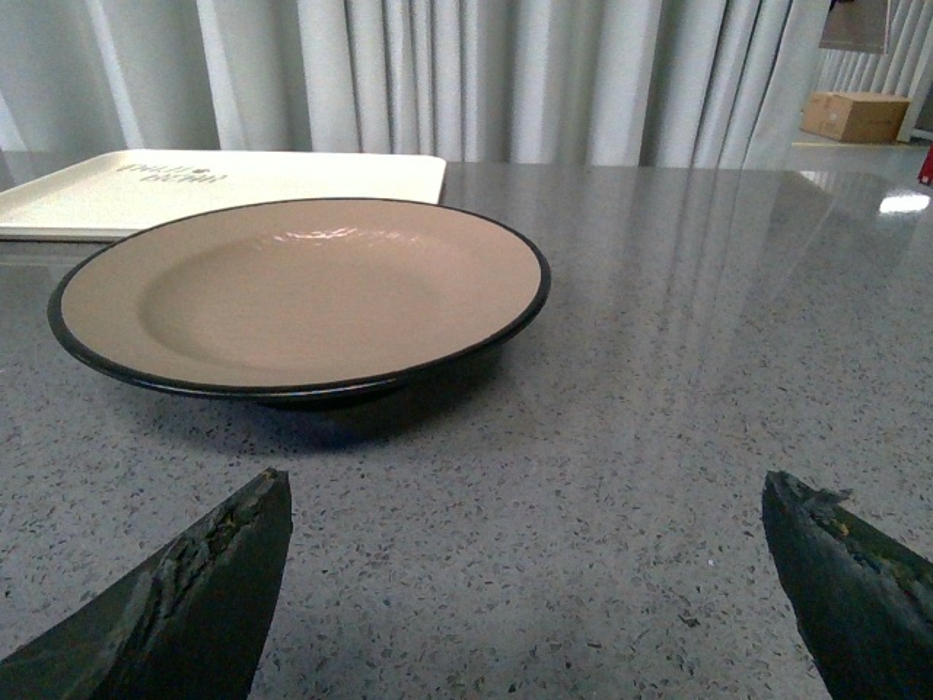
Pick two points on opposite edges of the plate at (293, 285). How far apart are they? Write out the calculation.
Actual size ≈ 20.1 cm
Edges: (48, 314), (546, 295)
Apparent size = √((546 - 48)² + (314 - 295)²) = 498 px
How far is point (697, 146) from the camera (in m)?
0.704
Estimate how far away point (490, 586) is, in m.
0.181
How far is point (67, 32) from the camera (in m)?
0.686
